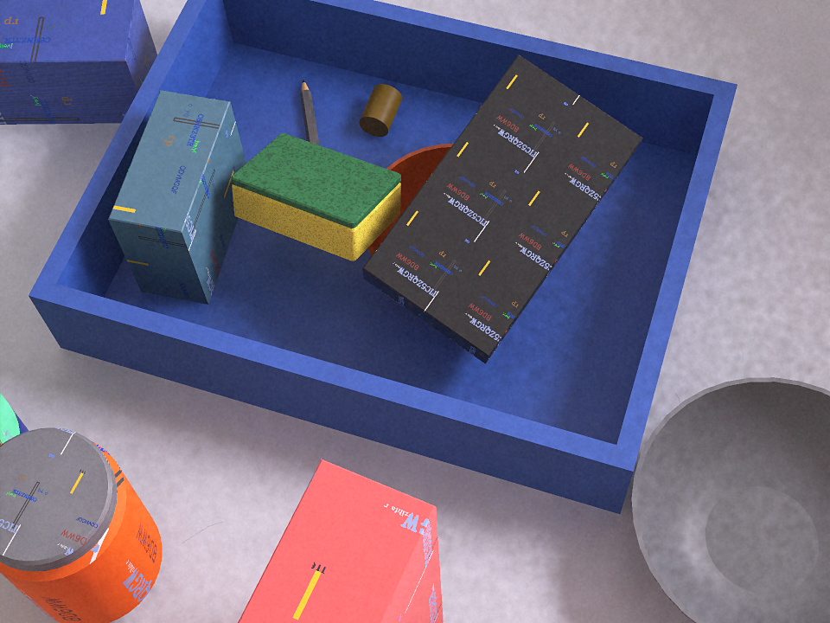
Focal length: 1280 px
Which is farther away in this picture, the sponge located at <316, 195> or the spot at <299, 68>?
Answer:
The spot at <299, 68>, I'd say.
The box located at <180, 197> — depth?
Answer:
Approximately 0.833 meters.
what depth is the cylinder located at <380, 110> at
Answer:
Estimated at 0.952 meters.
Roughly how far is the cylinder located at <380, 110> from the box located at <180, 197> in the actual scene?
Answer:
0.190 meters or so.
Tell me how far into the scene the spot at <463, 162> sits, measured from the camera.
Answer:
The camera is 0.833 meters from the spot at <463, 162>.
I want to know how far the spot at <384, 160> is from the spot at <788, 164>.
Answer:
Approximately 0.299 meters.
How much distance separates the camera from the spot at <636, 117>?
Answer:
0.935 meters, roughly.
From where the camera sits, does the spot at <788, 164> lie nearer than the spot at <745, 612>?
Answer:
No
